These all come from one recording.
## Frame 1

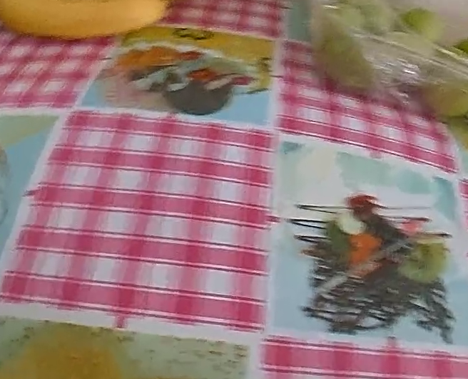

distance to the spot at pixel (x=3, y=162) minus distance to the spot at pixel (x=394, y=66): -1.7 in
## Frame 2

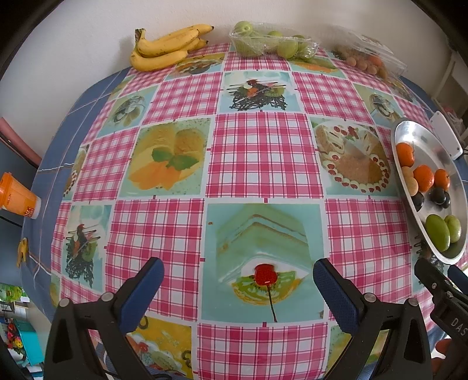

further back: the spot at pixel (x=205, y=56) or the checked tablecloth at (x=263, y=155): the spot at pixel (x=205, y=56)
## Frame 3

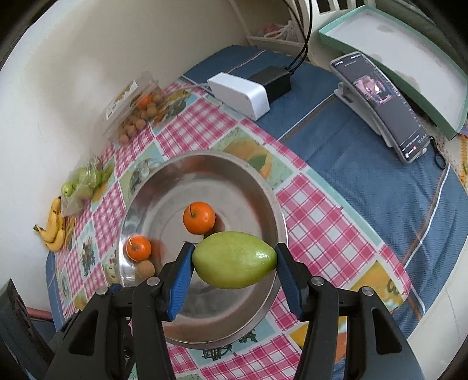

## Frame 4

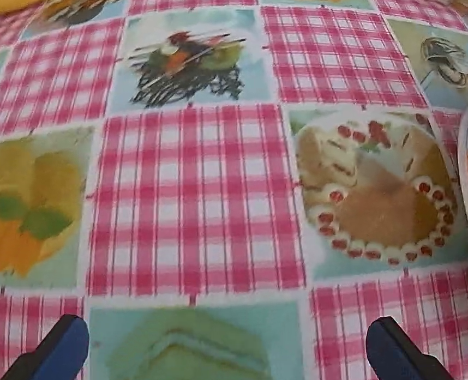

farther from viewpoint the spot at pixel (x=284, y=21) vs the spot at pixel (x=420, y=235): the spot at pixel (x=284, y=21)
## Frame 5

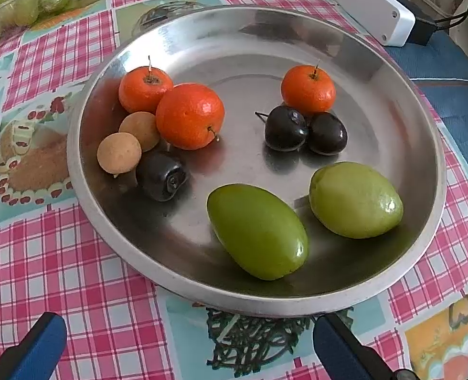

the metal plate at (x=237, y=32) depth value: 8.7 in
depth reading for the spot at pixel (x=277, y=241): 4.8 in
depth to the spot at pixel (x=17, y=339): 4.7 in
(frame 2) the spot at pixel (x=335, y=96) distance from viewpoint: 8.8 in
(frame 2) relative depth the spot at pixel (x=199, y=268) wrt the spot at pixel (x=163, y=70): -5.6 in
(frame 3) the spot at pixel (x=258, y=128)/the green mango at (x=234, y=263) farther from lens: the spot at pixel (x=258, y=128)
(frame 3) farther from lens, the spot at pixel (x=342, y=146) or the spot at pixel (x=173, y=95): the spot at pixel (x=173, y=95)
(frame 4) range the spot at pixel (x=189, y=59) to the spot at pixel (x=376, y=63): 6.0 in
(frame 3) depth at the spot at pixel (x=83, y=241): 12.8 in
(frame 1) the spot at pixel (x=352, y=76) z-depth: 11.3 in
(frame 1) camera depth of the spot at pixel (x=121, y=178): 8.8 in
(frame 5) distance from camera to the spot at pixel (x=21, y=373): 2.1 in
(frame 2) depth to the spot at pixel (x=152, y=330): 5.4 in
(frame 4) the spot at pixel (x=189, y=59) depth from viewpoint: 9.7 in
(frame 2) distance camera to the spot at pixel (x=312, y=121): 8.1 in
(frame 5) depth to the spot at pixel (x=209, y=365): 4.9 in
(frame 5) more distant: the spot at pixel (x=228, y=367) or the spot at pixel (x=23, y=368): the spot at pixel (x=228, y=367)
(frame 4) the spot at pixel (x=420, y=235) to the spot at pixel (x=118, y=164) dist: 7.7 in
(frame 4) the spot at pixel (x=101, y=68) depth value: 9.7 in
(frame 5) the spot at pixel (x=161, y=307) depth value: 5.4 in
